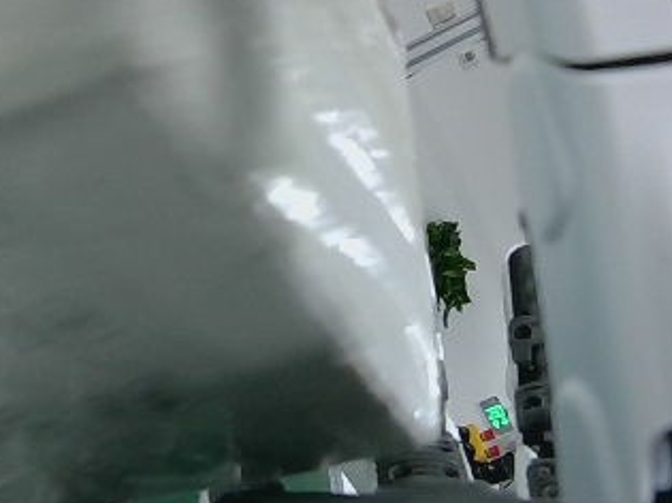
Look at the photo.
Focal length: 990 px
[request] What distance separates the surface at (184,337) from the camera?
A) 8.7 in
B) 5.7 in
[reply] B
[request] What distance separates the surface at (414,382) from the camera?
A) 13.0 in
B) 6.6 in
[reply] B
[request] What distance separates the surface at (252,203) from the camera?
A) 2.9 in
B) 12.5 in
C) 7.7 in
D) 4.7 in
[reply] D
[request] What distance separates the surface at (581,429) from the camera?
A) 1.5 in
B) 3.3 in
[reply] B
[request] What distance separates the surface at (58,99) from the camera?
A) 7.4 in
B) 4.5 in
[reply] B
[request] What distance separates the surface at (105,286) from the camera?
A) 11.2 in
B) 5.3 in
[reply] B
